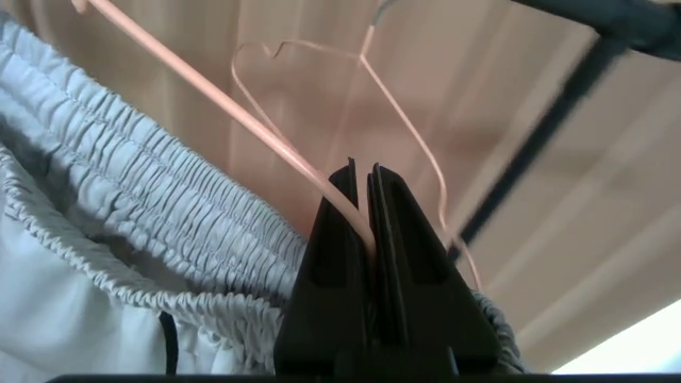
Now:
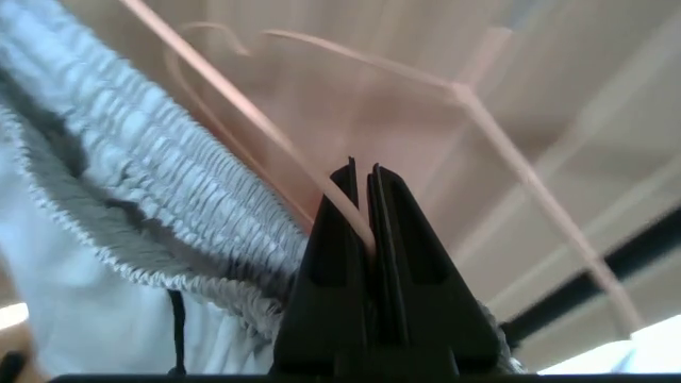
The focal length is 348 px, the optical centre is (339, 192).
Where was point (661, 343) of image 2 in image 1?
[636, 333]
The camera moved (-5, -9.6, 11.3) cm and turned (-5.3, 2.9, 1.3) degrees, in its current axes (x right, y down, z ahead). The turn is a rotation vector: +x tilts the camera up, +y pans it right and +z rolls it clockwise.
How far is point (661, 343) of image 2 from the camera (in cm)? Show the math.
In image 1: (636, 333)
Lens distortion: small
Corrected for the turn = (636, 333) rotated by (5.3, -2.9, -1.3) degrees = (601, 286)
Disparity in x = 601 - 661 = -60 px
Pixels from centre = 601 - 339 = 262 px
Depth = (focal length * move right - pixels from centre * move ahead) / disparity = (348 * (-5) - 262 * 11.3) / (-60) = (-1740 - 2960.6) / (-60) = -4700.6 / (-60) = 78.3 cm
